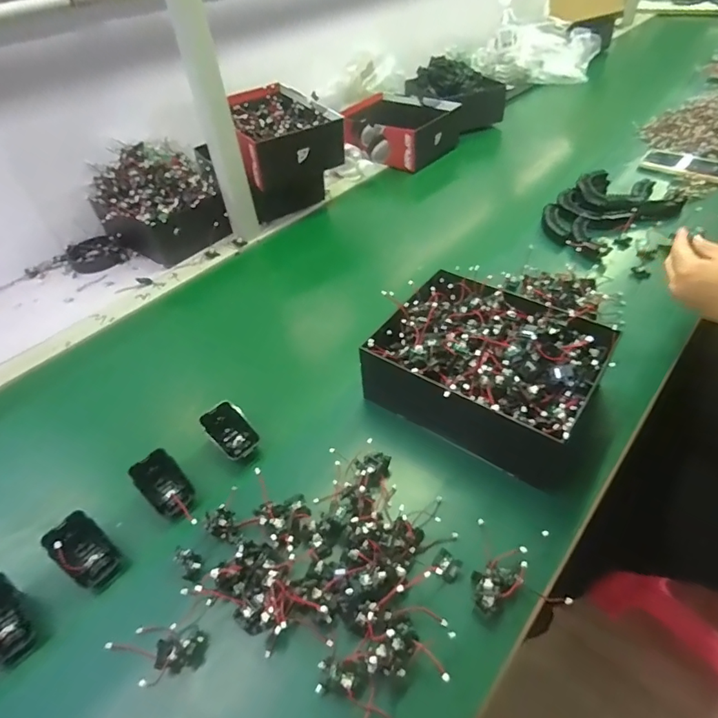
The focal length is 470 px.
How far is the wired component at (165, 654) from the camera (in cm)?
39.5
